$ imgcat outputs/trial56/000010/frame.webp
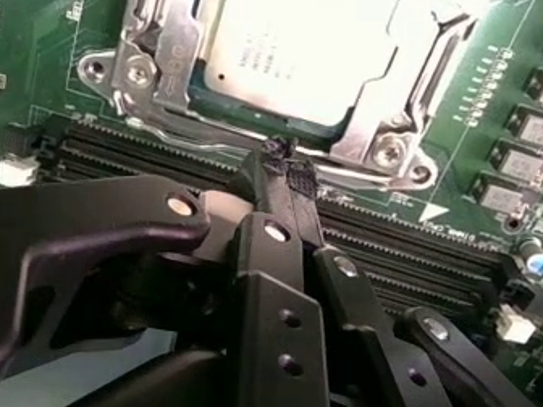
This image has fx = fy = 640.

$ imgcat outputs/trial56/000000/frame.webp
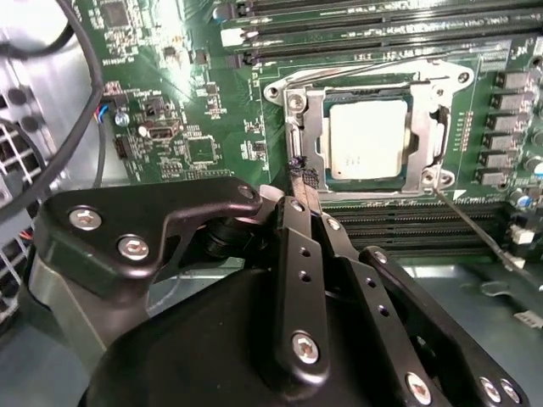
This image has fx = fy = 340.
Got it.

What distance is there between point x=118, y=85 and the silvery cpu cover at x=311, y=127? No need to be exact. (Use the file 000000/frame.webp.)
11 cm
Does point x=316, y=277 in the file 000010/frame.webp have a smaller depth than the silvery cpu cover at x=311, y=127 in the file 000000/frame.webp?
Yes
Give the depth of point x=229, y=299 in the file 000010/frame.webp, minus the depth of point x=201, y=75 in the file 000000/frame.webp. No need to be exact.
-8 cm
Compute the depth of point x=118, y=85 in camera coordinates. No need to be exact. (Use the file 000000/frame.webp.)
18 cm
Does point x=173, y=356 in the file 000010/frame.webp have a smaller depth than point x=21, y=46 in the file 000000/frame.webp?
Yes
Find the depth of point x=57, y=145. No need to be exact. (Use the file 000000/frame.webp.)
22 cm
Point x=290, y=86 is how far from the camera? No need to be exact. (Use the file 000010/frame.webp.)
16 cm
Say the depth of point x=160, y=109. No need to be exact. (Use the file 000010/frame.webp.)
17 cm
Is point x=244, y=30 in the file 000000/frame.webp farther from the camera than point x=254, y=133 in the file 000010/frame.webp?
No
